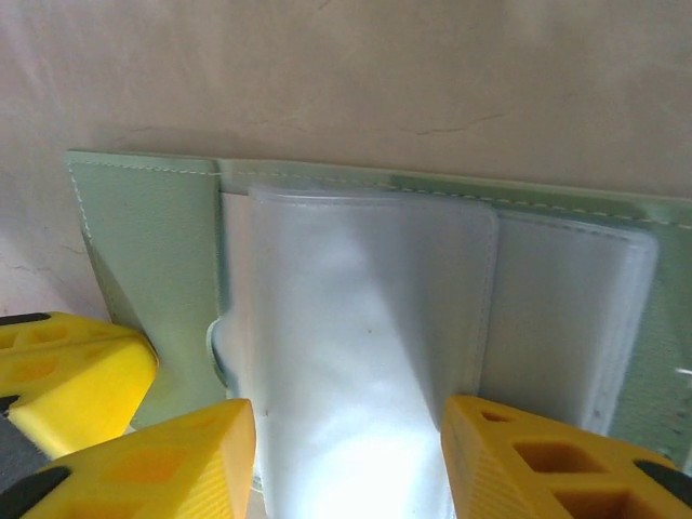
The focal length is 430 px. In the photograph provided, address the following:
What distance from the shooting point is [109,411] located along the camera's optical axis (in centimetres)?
12.2

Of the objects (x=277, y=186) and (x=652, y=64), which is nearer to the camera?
(x=652, y=64)

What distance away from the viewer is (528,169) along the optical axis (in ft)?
0.25

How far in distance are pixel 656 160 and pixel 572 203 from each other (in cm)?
1.3

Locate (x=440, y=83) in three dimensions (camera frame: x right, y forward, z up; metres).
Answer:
(0.018, 0.078, 0.033)

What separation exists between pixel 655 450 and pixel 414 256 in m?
0.06

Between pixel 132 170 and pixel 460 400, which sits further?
pixel 132 170

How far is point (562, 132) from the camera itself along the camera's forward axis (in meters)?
0.07

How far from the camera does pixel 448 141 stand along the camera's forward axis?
0.08 metres

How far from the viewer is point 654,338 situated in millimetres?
72

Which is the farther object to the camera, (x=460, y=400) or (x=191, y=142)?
(x=191, y=142)

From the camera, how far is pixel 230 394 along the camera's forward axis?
0.13 m

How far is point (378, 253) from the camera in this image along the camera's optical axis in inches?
3.36

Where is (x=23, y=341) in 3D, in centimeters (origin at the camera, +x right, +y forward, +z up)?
(-9.8, 12.9, -2.5)

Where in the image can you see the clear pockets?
(357,325)

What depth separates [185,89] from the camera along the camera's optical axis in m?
0.11

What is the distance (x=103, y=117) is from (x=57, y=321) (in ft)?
0.22

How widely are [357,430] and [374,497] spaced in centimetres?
2.0
